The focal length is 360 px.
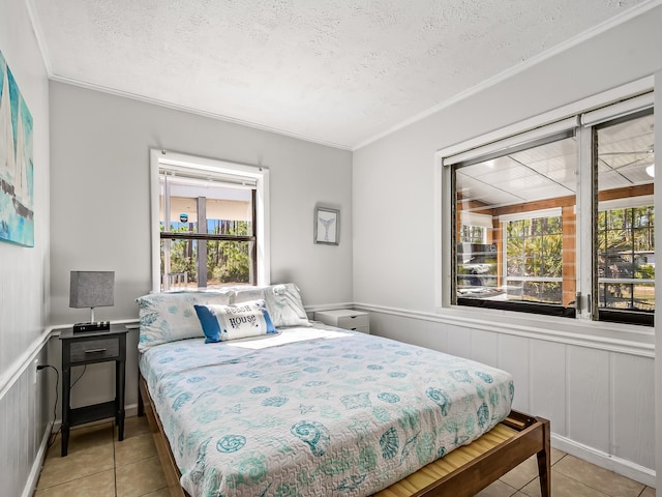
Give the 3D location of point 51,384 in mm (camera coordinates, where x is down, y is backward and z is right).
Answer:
(982, -2570, -2019)

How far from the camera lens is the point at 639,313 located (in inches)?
81.0

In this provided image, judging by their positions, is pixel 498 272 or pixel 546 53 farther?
pixel 498 272

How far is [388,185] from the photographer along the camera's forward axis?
12.2ft

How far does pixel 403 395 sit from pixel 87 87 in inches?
124

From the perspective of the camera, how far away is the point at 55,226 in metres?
2.64

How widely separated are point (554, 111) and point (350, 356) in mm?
2073

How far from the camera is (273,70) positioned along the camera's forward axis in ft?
8.43

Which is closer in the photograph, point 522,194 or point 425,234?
point 522,194

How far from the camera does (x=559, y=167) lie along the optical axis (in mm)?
2443

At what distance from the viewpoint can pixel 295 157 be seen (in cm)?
384

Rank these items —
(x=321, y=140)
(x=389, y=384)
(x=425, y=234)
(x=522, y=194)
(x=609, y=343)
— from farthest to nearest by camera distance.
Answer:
(x=321, y=140), (x=425, y=234), (x=522, y=194), (x=609, y=343), (x=389, y=384)

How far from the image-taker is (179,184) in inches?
130

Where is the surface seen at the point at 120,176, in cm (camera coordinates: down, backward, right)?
(-59, -291, -172)

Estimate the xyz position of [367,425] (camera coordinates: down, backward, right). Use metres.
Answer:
(0.66, -1.34, 0.14)

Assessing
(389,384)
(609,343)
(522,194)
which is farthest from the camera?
(522,194)

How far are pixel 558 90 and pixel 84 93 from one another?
3.43 metres

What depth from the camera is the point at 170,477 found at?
1523mm

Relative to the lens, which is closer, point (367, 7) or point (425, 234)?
point (367, 7)

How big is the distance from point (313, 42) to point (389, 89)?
2.77ft

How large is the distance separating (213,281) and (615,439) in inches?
128

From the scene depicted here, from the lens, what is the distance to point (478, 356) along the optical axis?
2822 mm

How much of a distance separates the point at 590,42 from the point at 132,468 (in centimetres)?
377
